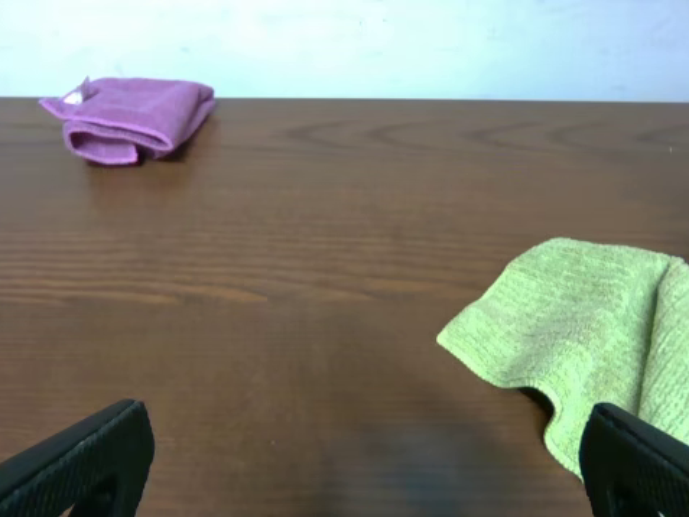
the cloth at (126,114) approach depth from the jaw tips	382 mm
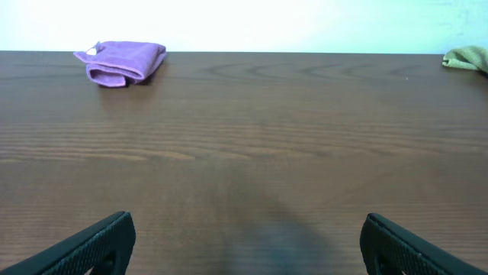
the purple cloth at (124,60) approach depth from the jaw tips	383 mm
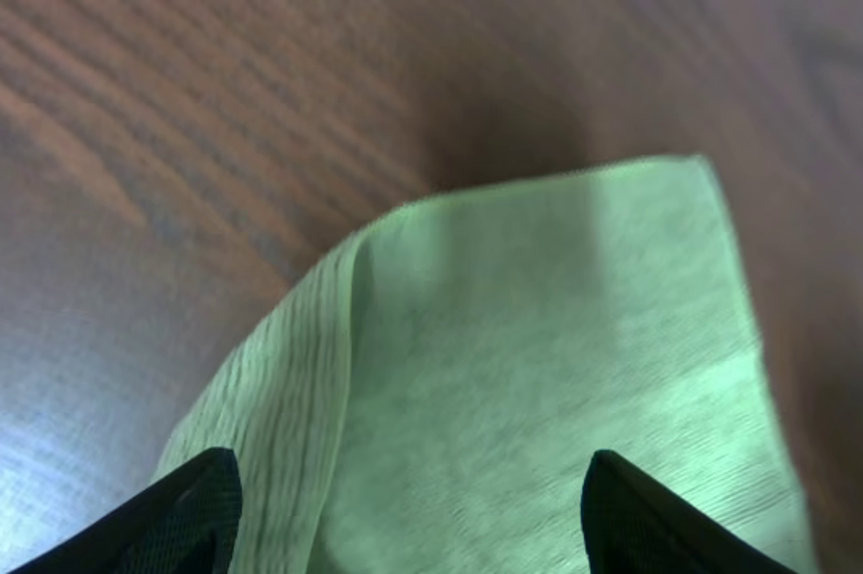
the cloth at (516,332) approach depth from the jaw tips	106 mm
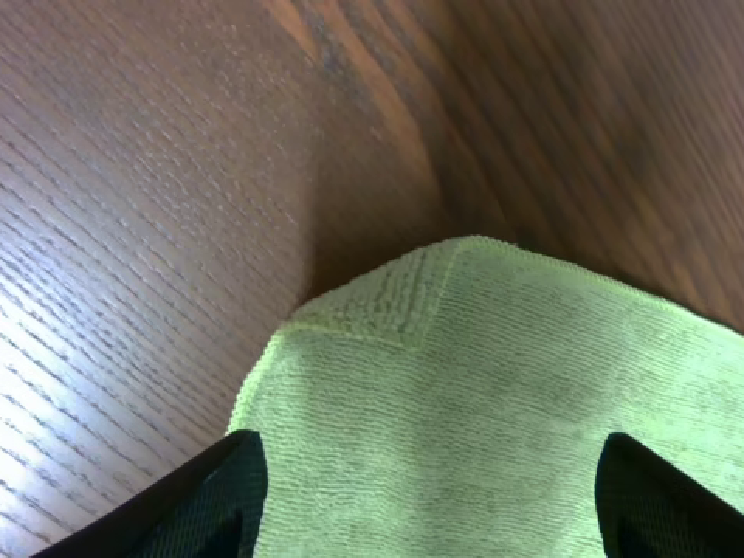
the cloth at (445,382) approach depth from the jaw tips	78 mm
